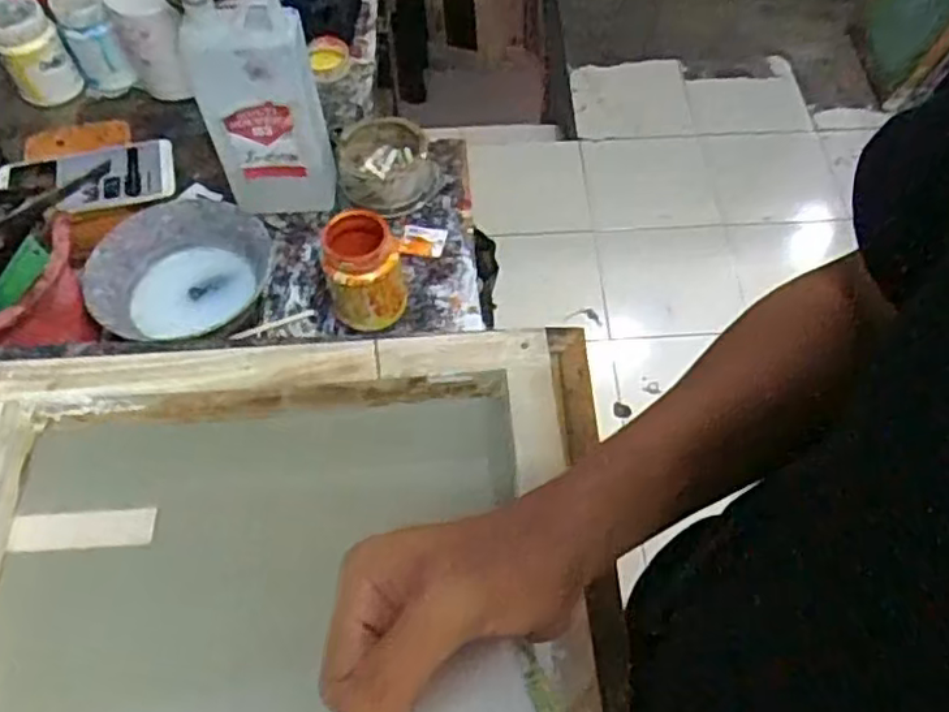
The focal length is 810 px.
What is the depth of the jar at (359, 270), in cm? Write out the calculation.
Edges: (352, 208), (377, 332)
Actual span: about 11.1 cm
Span in pixels = sqrt((377 - 352)^2 + (332 - 208)^2) = 126 px
Depth = focal length * actual span / span in pixels = 810 * 11.1 / 126 = 71.4 cm
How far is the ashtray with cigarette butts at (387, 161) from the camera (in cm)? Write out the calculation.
Edges: (336, 167), (437, 167)
Actual span: about 10.1 cm
Span in pixels = 437 - 336 = 101 px
Depth = focal length * actual span / span in pixels = 810 * 10.1 / 101 = 81.0 cm
